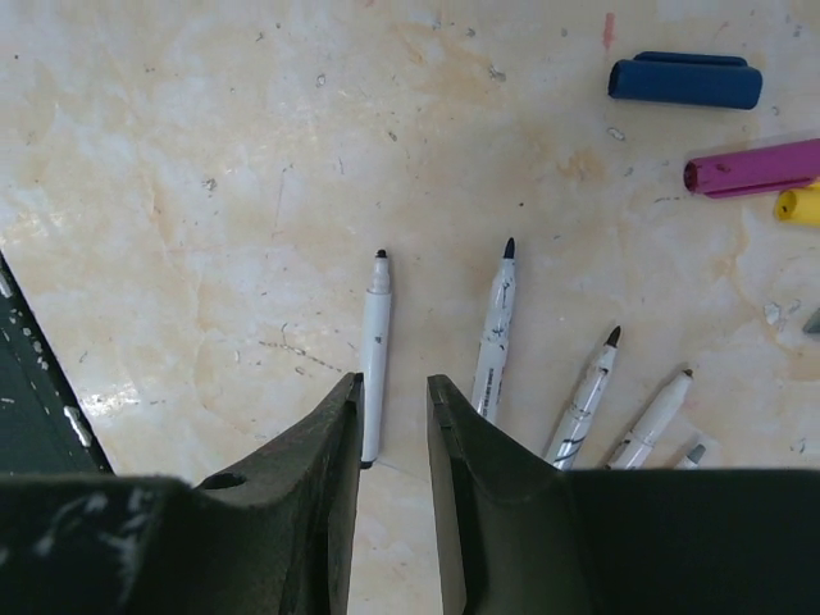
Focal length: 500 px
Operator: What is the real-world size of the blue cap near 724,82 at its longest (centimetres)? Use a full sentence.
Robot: The real-world length of the blue cap near 724,82 comes to approximately 4.2 cm.
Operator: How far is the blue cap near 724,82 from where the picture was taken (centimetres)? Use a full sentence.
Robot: The distance from the camera to the blue cap near 724,82 is 14.5 cm.
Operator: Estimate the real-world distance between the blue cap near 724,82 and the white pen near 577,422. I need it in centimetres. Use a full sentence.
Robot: The vector from the blue cap near 724,82 to the white pen near 577,422 has a length of 11.8 cm.
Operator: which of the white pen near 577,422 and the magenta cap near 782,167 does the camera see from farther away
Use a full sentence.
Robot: Seen from the camera, of the white pen near 577,422 and the magenta cap near 782,167 the further one is the white pen.
